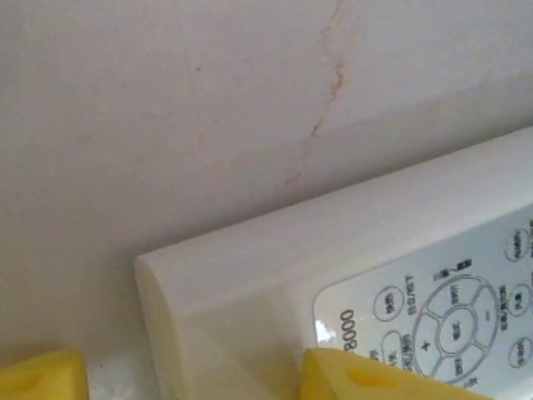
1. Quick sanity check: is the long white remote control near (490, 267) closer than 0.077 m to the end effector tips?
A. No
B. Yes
B.
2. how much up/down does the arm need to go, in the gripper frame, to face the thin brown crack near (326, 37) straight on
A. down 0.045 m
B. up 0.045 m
B.
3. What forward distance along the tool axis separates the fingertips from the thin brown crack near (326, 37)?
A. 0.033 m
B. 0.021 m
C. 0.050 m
A.
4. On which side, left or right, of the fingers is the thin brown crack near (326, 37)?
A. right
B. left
A.
